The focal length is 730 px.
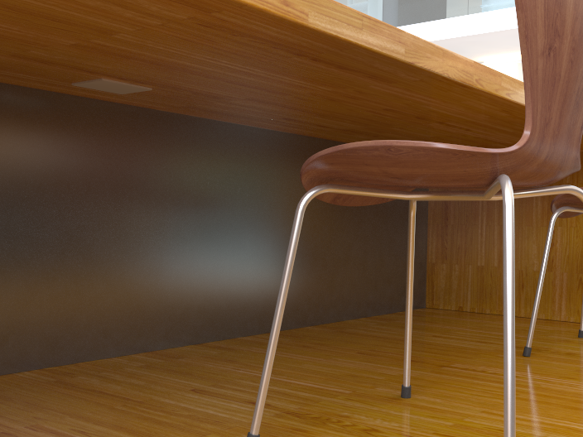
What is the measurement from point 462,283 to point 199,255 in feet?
3.85

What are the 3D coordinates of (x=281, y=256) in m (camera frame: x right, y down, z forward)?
(-0.03, 0.11, 2.05)

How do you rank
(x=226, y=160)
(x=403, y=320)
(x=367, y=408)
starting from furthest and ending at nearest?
(x=403, y=320) > (x=226, y=160) > (x=367, y=408)

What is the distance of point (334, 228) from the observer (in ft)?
7.37

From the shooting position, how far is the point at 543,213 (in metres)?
2.43

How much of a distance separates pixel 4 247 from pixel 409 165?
88 cm

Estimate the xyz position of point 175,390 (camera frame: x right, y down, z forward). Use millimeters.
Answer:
(-208, 307, 1309)

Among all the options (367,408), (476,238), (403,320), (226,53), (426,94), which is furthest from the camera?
(476,238)

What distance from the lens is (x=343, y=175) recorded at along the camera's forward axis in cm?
98

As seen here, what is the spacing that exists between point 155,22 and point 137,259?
80 centimetres

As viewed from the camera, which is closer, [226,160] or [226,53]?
[226,53]

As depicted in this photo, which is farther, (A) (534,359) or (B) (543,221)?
(B) (543,221)

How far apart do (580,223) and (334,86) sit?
1340mm

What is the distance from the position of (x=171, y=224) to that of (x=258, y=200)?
1.03ft

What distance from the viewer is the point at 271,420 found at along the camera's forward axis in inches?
44.0

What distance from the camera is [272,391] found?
4.32 ft

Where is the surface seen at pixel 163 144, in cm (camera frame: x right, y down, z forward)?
(-30, -17, 171)

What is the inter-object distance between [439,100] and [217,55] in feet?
1.77

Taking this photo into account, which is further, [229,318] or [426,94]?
[229,318]

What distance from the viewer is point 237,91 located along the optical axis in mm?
1434

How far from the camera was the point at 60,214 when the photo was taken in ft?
4.93

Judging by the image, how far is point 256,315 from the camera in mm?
1972

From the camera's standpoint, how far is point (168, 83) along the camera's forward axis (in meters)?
1.37
